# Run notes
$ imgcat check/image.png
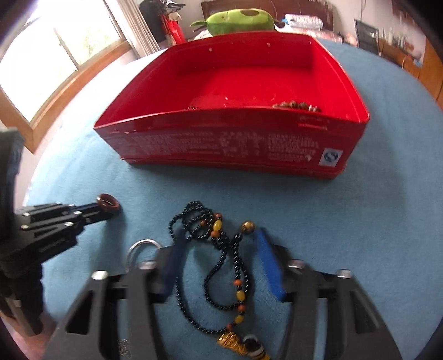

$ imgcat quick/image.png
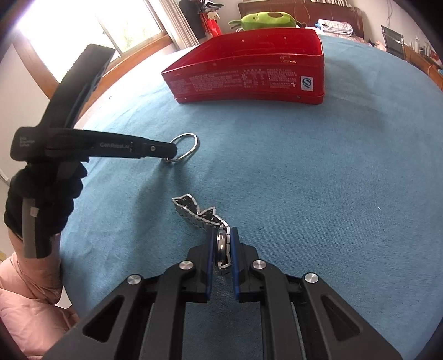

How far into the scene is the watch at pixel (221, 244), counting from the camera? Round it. 4 inches
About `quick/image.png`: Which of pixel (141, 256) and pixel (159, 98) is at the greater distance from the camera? pixel (159, 98)
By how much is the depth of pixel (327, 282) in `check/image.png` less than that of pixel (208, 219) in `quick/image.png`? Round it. 3 inches
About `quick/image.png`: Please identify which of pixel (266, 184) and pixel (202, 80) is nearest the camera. pixel (266, 184)
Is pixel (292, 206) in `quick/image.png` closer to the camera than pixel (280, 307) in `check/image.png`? no
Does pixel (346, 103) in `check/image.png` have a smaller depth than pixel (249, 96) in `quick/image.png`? yes
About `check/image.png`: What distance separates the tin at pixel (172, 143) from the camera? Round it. 5 inches
